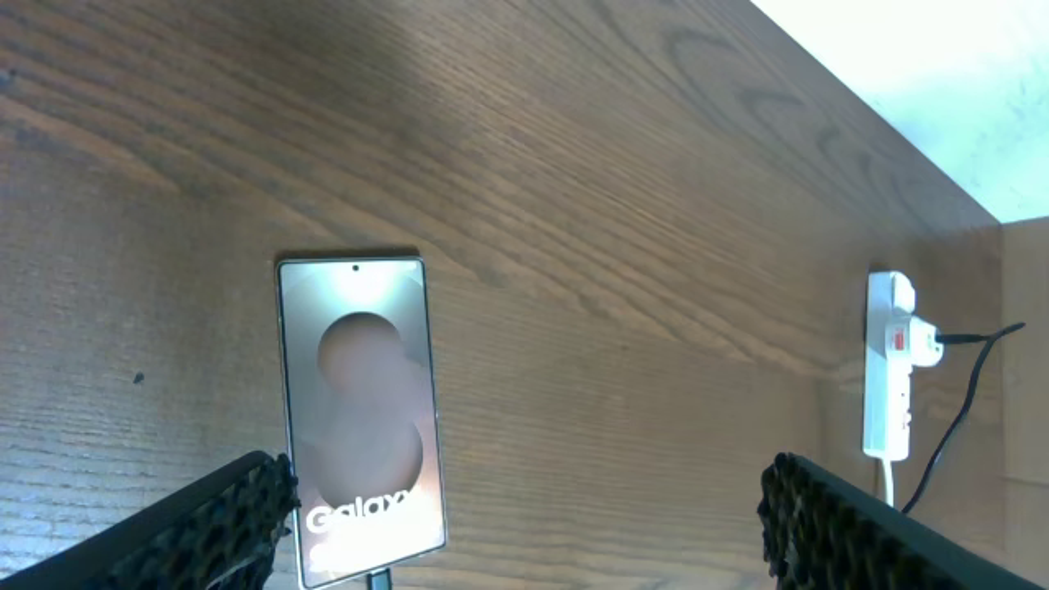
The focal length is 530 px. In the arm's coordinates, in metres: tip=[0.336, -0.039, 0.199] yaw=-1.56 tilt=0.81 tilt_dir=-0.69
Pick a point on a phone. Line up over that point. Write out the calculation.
Phone: at (351, 300)
Going straight down, the gripper lands at: (291, 406)
Gap right in the picture ~ 0.025 m
Gap up in the picture ~ 0.055 m
Picture right, in the arm's axes = (cos(yaw), sin(yaw)) = (cos(-1.56), sin(-1.56)) = (0.011, -1.000)
Picture up, in the arm's axes = (-sin(yaw), cos(yaw)) = (1.000, 0.011)
Move = gap right * picture right + gap up * picture up = 0.025 * (0.011, -1.000) + 0.055 * (1.000, 0.011) = (0.055, -0.024) m
New position = tip + move = (0.336, -0.039) + (0.055, -0.024) = (0.391, -0.063) m
Length of the move = sqrt(0.055**2 + (-0.024)**2) = 0.060 m
Lined up before moving (within 0.02 m)? 0.060 >= 0.02, so no
